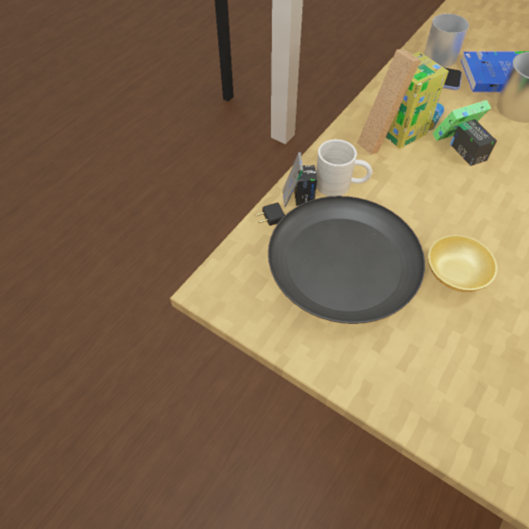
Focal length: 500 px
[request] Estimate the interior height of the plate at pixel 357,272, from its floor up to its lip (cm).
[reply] approximately 2.6 centimetres
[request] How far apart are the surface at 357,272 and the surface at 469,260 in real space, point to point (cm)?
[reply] approximately 20.7 centimetres
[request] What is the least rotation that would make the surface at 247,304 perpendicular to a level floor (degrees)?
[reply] approximately 90 degrees
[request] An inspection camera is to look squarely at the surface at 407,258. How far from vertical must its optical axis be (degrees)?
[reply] approximately 25 degrees
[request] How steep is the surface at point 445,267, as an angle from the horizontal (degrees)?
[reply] approximately 0 degrees
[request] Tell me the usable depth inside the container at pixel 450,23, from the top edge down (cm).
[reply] approximately 8.3 centimetres
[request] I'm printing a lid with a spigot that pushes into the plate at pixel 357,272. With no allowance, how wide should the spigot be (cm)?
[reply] approximately 27.3 centimetres
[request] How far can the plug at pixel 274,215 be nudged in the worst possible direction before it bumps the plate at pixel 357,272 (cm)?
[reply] approximately 0.8 centimetres
